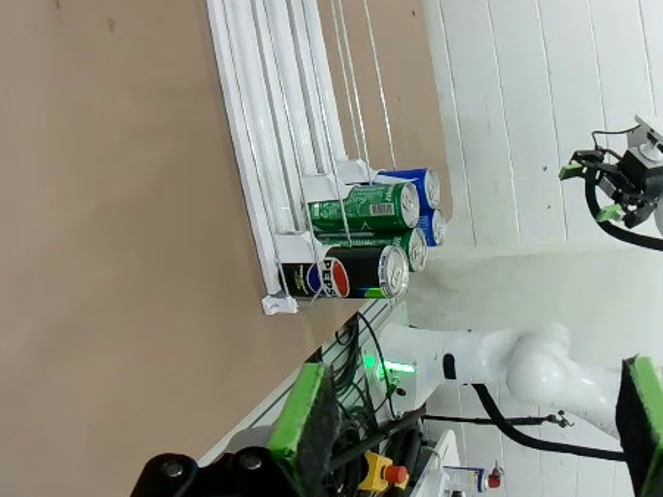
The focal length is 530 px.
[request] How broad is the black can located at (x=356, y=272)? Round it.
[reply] around 0.05 m
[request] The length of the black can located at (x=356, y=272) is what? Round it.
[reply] around 0.14 m
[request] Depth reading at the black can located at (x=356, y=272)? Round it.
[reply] around 0.53 m
